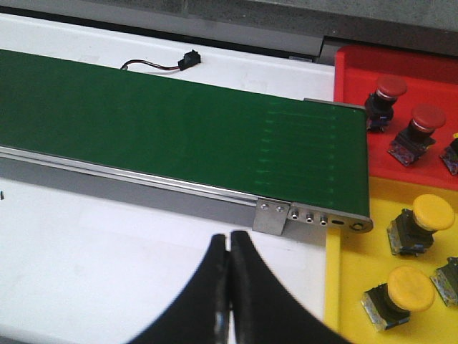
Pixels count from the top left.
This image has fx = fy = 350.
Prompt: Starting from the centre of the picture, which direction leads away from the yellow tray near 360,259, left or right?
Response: Left.

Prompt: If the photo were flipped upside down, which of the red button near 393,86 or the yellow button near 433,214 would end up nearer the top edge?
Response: The yellow button.

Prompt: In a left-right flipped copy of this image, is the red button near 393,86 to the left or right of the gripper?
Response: Left.

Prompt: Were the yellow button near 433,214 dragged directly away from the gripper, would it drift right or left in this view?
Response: Right.

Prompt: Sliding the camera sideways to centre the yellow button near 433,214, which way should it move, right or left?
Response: Right.

